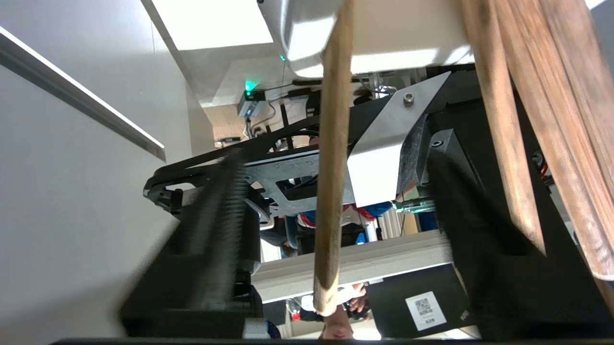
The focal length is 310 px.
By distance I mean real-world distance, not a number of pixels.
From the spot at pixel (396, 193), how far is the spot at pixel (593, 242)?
About 27.7 centimetres
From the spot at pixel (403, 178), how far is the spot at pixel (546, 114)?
About 25.4 centimetres
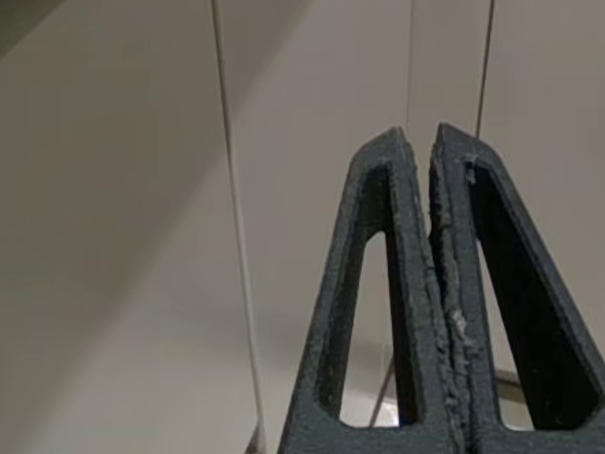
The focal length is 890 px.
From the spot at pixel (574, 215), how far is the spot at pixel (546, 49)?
About 17.6 centimetres
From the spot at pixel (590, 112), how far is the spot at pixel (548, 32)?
About 8.5 centimetres
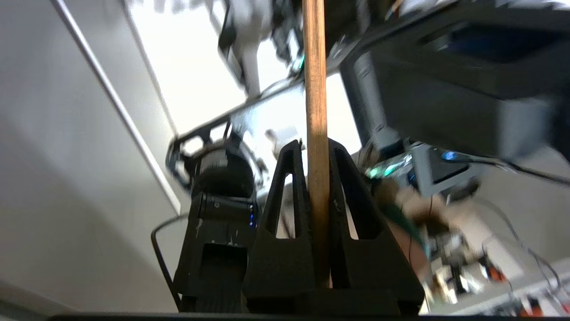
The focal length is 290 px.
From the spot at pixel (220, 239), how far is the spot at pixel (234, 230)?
About 1.9 centimetres
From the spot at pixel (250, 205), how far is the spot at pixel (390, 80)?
About 22.8 centimetres
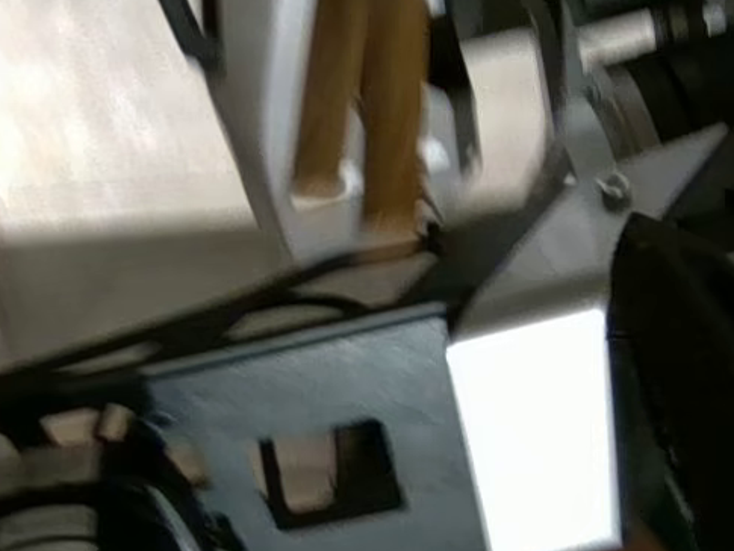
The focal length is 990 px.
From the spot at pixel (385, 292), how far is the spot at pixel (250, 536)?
About 11.8 centimetres
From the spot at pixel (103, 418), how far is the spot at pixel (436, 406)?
About 11.9 centimetres
